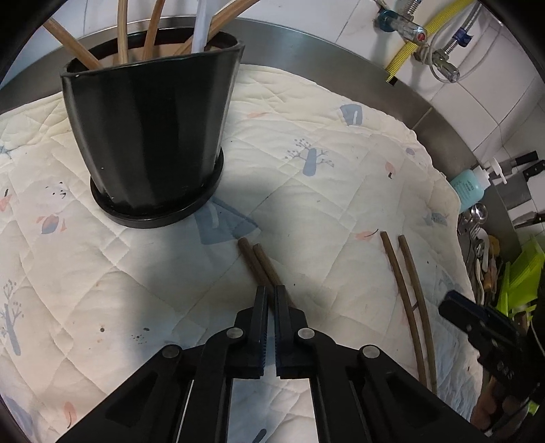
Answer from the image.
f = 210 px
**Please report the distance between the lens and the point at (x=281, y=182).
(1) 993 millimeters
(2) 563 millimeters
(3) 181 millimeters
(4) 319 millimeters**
3

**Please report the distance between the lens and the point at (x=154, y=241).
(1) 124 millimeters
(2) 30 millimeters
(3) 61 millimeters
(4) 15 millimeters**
1

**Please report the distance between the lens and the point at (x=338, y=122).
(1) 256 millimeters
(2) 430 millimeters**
1

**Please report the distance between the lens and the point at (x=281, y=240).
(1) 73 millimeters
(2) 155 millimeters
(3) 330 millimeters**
2

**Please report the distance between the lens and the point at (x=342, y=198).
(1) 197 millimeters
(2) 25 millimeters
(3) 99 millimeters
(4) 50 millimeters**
1

